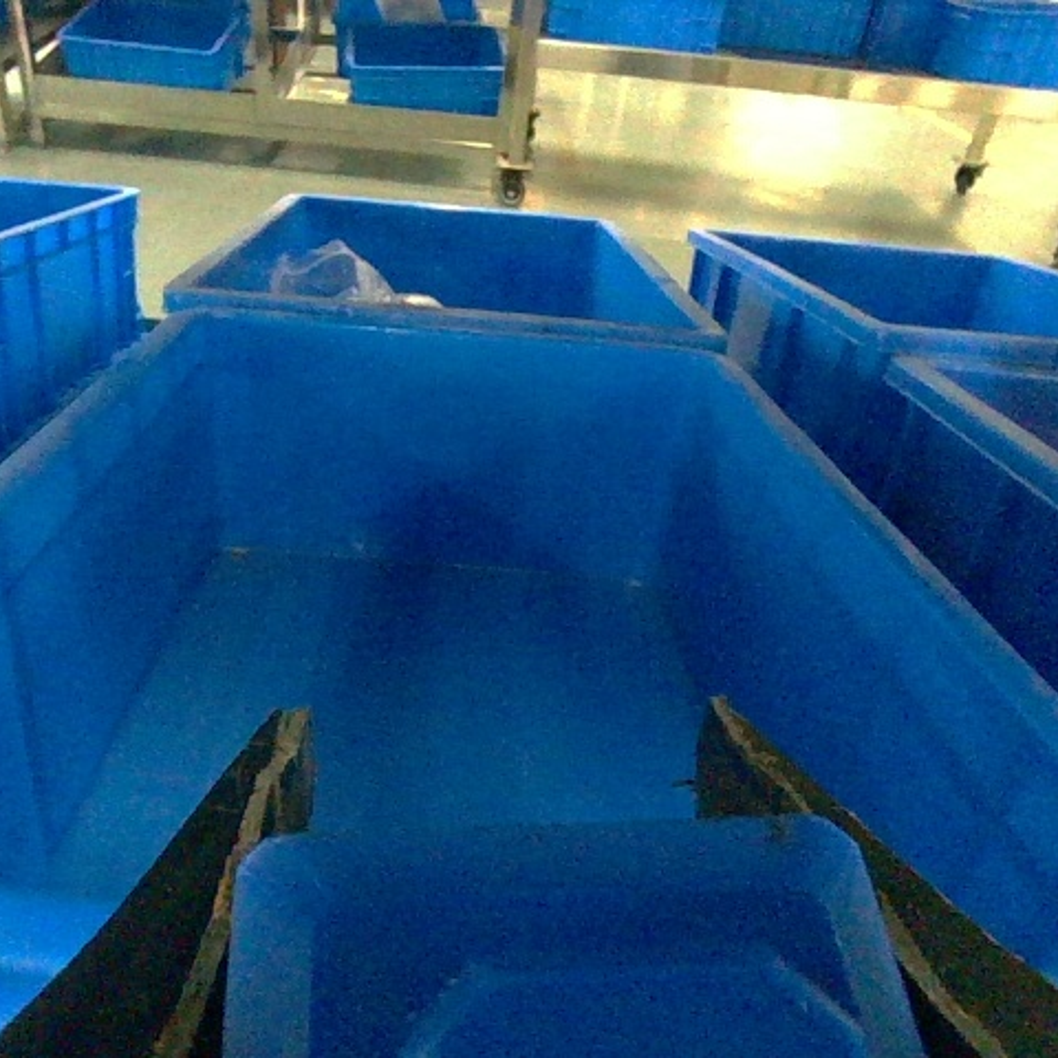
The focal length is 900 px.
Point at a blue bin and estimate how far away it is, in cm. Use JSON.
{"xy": [631, 937], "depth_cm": 6.1}
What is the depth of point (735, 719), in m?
0.09
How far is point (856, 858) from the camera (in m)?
0.07
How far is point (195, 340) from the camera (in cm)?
49.7
